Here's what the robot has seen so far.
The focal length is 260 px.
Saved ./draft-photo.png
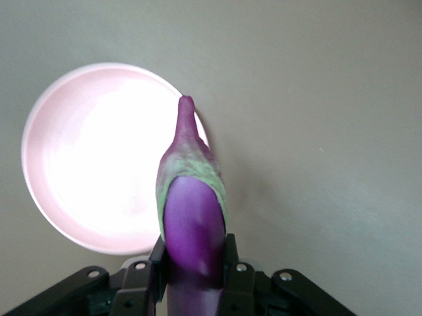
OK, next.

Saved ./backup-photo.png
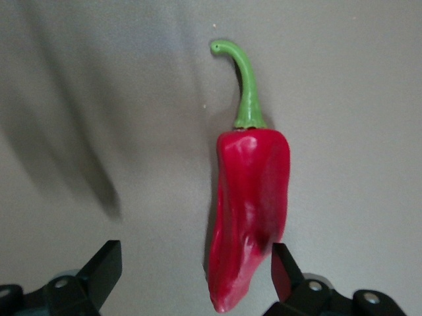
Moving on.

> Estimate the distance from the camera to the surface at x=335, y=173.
Close to 17 centimeters.
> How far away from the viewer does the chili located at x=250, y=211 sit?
14 centimeters from the camera.
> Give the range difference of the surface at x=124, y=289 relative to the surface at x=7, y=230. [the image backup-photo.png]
The gap is 3 centimeters.
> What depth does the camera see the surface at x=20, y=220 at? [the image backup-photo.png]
16 centimeters, roughly.
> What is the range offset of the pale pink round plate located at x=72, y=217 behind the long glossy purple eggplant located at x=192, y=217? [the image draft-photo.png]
Roughly 16 centimeters farther from the camera.
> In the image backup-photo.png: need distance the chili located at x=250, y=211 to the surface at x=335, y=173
About 7 centimeters.
